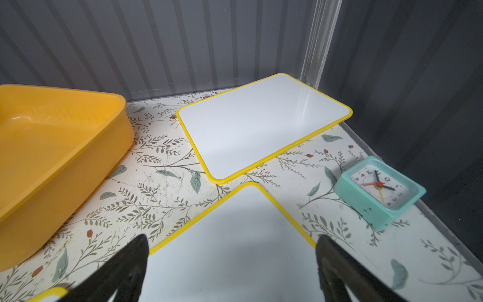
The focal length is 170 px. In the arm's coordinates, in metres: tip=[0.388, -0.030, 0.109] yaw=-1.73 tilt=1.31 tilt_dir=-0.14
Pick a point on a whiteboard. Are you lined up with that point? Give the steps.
Whiteboard: at (240, 127)
Going straight down, the gripper lands at: (239, 288)
Offset right in the image ~ 0.005 m
Offset up in the image ~ 0.226 m
Image right, in the arm's axes = (cos(yaw), sin(yaw)) = (cos(-1.73), sin(-1.73)) = (-0.159, -0.987)
Image up, in the arm's axes = (-sin(yaw), cos(yaw)) = (0.987, -0.159)
Move = offset right * image right + offset up * image up = 0.005 * (-0.159, -0.987) + 0.226 * (0.987, -0.159) = (0.222, -0.041) m
Target = tip + move = (0.388, -0.030) + (0.222, -0.041) = (0.610, -0.071) m
Length of the move = sqrt(0.222**2 + (-0.041)**2) = 0.226 m
Lined up (within 0.02 m)? 0.226 >= 0.02, so no
